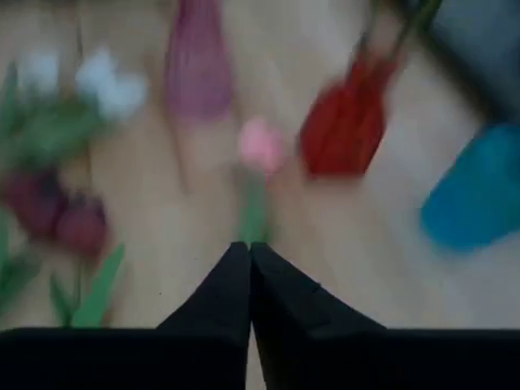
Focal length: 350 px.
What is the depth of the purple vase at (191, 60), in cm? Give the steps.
Actual size ≈ 5.5 cm
Opposite edges: (166, 60), (228, 60)
Size in the image = 228 - 166 = 62 px
Depth = focal length × actual size / size in the image = 350 × 5.5 / 62 = 31.0 cm
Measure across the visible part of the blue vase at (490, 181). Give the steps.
Actual size ≈ 8.2 cm
Opposite edges: (490, 127), (490, 242)
Size in the image = 242 - 127 = 115 px
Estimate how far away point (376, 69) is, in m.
0.223
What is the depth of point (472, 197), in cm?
23.8
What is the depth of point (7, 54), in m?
0.368
